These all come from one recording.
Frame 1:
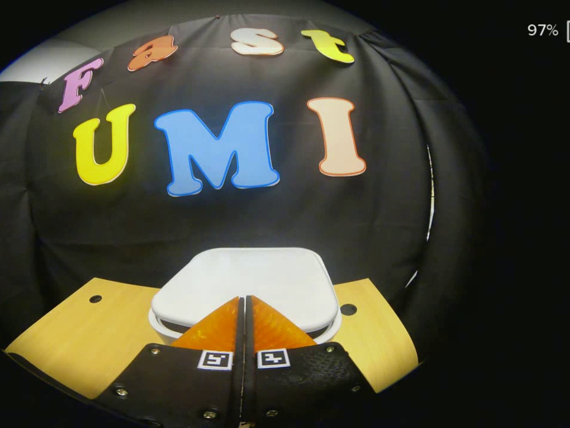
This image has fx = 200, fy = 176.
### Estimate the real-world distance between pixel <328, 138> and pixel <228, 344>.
Somewhere around 57.7 centimetres.

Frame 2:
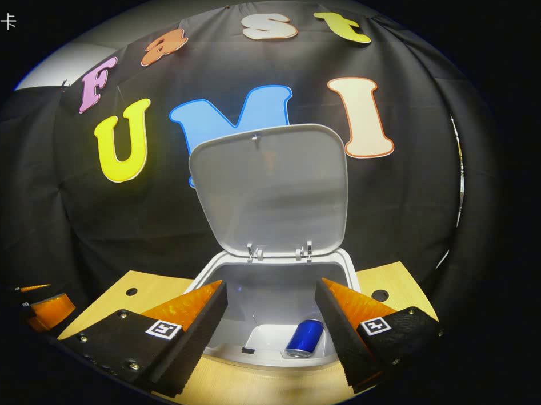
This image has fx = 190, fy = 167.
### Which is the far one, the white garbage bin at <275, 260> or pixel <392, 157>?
Pixel <392, 157>, by depth.

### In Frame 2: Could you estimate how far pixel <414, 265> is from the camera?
It's about 52.2 centimetres away.

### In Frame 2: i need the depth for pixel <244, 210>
About 23.9 centimetres from the camera.

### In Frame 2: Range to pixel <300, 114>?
The depth is 42.4 centimetres.

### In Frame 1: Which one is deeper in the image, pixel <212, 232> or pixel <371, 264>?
Pixel <371, 264> sits farther back.

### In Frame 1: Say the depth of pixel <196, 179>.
Depth: 47.8 centimetres.

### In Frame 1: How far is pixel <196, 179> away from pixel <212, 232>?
Roughly 18.4 centimetres.

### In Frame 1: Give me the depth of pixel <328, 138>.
Looks like 51.9 centimetres.

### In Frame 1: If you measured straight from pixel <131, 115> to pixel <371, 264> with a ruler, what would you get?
~101.2 centimetres

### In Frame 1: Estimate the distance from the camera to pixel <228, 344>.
About 7.4 centimetres.

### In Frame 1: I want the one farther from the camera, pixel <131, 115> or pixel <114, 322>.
Pixel <131, 115>, it's more distant.

